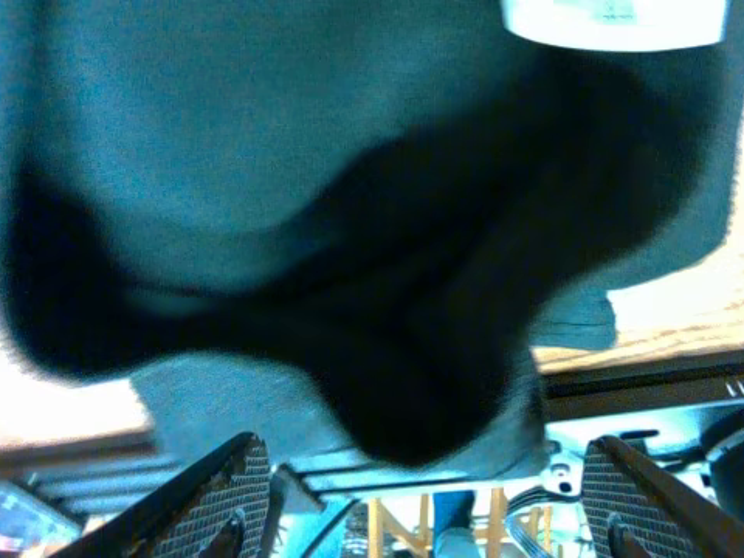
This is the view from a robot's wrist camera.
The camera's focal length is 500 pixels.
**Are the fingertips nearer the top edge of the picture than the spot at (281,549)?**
yes

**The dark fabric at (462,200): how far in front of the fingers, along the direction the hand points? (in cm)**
~8.5 cm

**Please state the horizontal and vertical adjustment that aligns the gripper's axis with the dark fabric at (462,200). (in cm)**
1.2 cm right / 2.6 cm up

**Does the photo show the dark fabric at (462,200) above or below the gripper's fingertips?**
above

